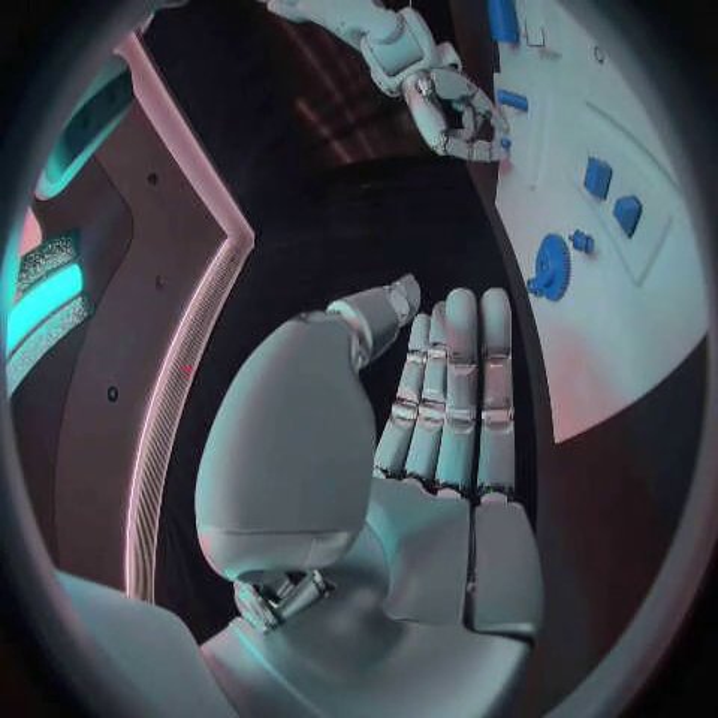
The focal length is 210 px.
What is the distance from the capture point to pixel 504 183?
10.17 inches

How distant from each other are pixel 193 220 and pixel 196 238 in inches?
4.97

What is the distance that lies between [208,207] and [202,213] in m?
0.07

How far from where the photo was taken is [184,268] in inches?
38.92

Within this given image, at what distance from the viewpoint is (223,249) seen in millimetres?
1203

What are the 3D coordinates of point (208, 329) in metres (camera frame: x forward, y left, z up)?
(1.067, 0.972, 0.143)

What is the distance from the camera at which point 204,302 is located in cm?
106.3

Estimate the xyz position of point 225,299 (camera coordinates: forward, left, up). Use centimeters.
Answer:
(117.9, 93.2, 31.8)

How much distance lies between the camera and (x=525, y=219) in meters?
0.21

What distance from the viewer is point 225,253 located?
1.21 m

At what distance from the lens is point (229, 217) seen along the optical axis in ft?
4.12

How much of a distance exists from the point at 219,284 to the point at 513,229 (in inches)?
60.73

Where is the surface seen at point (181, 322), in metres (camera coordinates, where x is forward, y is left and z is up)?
(0.949, 1.110, 0.175)

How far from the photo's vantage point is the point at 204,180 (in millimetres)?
1068

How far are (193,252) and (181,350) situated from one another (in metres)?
0.57

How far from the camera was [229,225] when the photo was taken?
125.5cm
